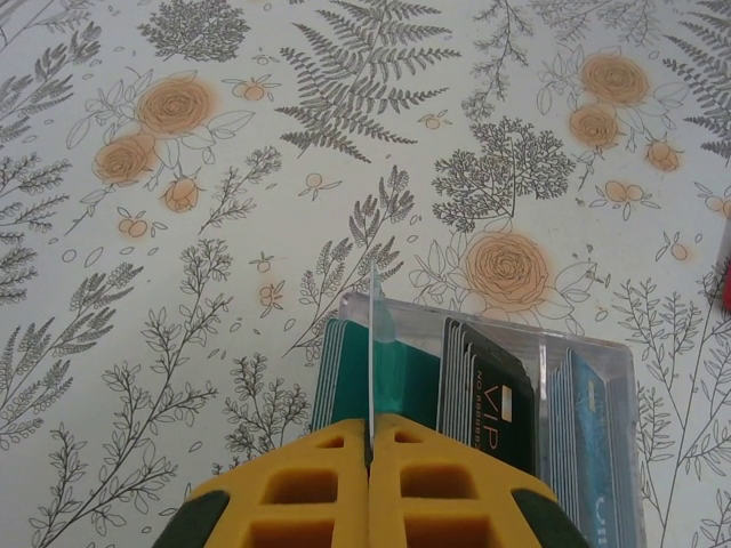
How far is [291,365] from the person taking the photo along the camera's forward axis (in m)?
0.19

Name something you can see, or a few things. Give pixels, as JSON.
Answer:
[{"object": "credit card", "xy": [372, 343]}]

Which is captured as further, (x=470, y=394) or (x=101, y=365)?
(x=101, y=365)

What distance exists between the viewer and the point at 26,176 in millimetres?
223

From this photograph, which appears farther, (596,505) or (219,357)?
(219,357)

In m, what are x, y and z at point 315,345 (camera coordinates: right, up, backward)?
(-0.020, -0.031, -0.196)

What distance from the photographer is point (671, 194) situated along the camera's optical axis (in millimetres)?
234

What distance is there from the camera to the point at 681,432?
0.19 m

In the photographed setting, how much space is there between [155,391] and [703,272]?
25.8 centimetres

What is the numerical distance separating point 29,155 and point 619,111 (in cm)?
32.0

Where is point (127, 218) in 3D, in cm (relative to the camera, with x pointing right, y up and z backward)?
(-11.3, 2.7, -21.6)

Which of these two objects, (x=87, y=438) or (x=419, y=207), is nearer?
(x=87, y=438)

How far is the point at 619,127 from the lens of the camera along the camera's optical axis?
9.83 inches

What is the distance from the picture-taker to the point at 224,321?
0.650 ft

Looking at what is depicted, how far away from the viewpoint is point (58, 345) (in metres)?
0.19

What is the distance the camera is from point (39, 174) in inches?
8.79

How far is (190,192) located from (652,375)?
23.1cm

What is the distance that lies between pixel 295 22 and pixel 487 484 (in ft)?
0.93
